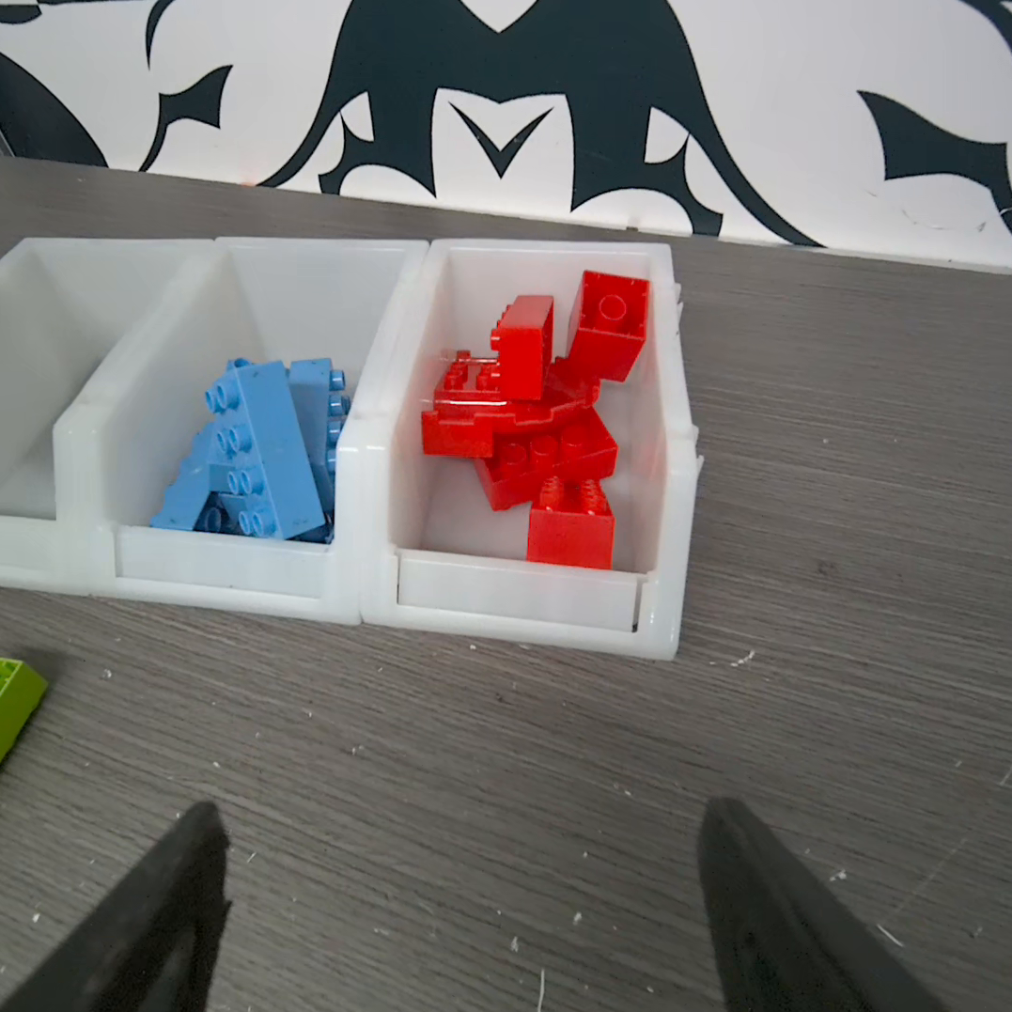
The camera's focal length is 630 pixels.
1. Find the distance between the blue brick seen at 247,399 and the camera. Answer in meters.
0.263 m
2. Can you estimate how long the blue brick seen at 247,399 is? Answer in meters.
0.077 m
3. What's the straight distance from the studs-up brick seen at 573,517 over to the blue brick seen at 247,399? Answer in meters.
0.141 m
